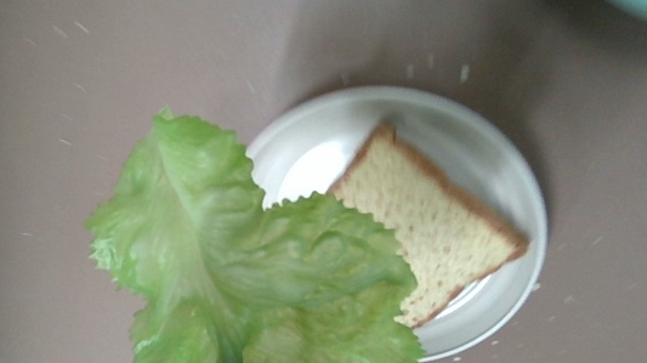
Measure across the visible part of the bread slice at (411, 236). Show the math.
True size ≈ 10.6 cm
Opposite edges: (341, 178), (470, 284)
Apparent size = √((470 - 341)² + (284 - 178)²) = 167 px
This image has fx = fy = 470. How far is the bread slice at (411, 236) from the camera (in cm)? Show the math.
Distance = focal length × true size / apparent size = 470 × 10.6 / 167 = 29.8 cm
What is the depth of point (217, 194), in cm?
15.3
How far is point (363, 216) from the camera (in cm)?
16.7
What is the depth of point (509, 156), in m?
0.260
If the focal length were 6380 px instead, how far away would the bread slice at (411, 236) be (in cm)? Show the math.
Distance = focal length × true size / apparent size = 6380 × 10.6 / 167 = 405.0 cm
